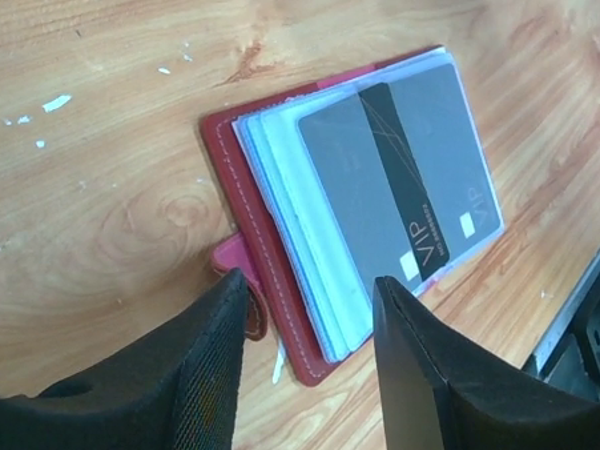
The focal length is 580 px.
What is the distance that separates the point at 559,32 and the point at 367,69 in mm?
224

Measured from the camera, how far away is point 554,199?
36.5cm

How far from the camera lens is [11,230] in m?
0.15

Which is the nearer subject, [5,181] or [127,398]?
[127,398]

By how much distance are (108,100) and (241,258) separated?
0.07 metres

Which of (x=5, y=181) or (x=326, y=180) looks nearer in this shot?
(x=5, y=181)

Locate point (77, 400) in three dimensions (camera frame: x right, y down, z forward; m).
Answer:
(-0.027, 0.022, 0.071)

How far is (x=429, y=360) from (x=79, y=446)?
0.194 ft

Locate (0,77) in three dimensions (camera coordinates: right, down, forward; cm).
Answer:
(-8.1, -4.0, 15.7)

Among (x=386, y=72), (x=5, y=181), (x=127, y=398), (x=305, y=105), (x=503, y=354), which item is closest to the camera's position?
(x=127, y=398)

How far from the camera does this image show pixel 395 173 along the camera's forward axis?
0.24 meters

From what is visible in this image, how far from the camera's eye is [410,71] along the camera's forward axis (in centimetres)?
25.7

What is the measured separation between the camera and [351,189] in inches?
8.85

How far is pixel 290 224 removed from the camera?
0.20 meters

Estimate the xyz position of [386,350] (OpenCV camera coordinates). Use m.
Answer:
(0.018, 0.026, 0.118)

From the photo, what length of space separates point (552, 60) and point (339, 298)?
27.6cm

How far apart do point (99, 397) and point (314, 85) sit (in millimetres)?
179

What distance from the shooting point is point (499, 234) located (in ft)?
0.95

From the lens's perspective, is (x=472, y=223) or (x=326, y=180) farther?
(x=472, y=223)

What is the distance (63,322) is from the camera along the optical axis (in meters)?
0.16

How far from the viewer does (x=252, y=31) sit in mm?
216

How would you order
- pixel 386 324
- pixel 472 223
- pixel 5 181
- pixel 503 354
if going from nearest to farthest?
pixel 386 324
pixel 5 181
pixel 472 223
pixel 503 354
